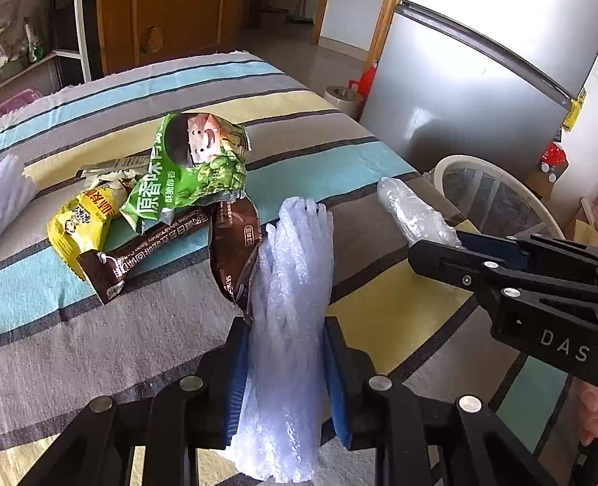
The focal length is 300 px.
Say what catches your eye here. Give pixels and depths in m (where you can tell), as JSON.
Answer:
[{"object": "striped tablecloth", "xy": [20, 345]}, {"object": "white foam net sleeve", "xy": [295, 276]}, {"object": "plastic wrap", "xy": [409, 208], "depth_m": 0.160}]

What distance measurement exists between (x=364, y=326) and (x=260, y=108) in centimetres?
20.8

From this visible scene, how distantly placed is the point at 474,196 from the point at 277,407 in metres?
0.434

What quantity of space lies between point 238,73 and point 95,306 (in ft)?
0.960

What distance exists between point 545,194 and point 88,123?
1.236m

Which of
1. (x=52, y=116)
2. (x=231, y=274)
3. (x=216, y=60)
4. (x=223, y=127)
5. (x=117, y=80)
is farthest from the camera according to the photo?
(x=216, y=60)

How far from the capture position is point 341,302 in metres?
0.147

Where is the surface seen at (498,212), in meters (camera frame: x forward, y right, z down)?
(0.401, 0.314, -0.049)

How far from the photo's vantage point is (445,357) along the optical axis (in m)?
0.135

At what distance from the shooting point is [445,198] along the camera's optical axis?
0.221m

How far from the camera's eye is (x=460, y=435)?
0.180 feet

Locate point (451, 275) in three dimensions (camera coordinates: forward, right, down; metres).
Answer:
(0.132, 0.073, 0.016)

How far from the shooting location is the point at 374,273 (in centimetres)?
16.1

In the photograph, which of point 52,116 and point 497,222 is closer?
point 52,116

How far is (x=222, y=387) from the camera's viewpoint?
0.074m

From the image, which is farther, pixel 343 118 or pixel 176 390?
pixel 343 118

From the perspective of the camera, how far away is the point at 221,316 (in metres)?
0.131

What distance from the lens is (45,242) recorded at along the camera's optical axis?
132mm
